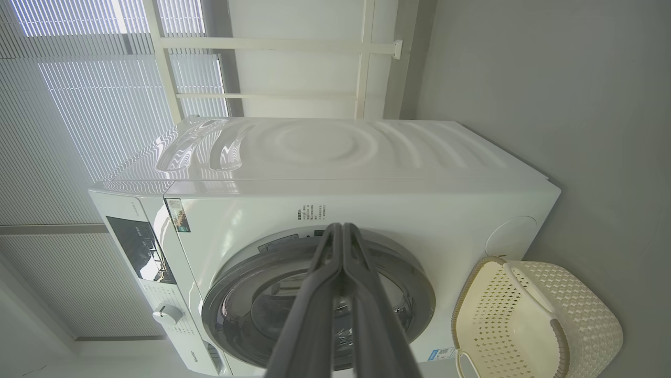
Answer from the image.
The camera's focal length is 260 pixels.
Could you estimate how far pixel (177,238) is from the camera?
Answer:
485 mm
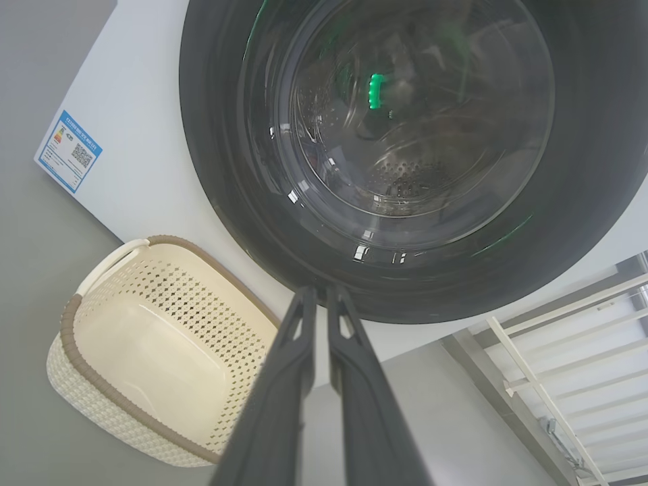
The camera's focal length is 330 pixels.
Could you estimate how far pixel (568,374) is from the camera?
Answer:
1300 mm
